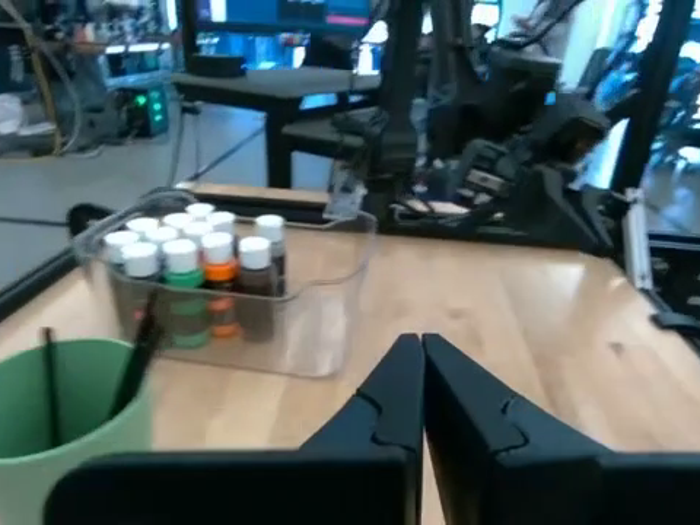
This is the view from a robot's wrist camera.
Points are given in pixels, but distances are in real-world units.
The direct distance between the spot at pixel (336, 150) and the spot at pixel (273, 212) works out to 35.7 cm.
The depth gap between the spot at pixel (273, 212) and the farther spot at pixel (3, 175) is 264.7 cm.
From the viewpoint of this photo, the spot at pixel (131, 241) is 43.0 cm away.
Between the spot at pixel (94, 355) and the spot at pixel (216, 130), the one that lies farther from the camera is the spot at pixel (216, 130).
The estimated depth of the spot at pixel (336, 150) from the camera is 106.2 cm.
The spot at pixel (75, 177) sits 347.3 cm from the camera.
